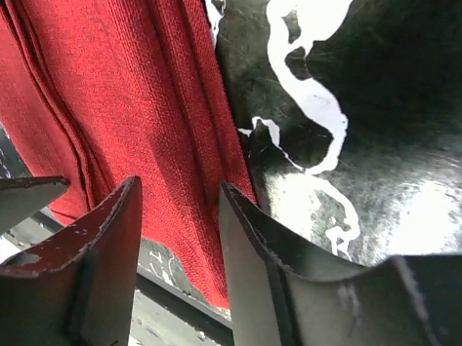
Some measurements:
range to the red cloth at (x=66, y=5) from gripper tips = 8.2 centimetres
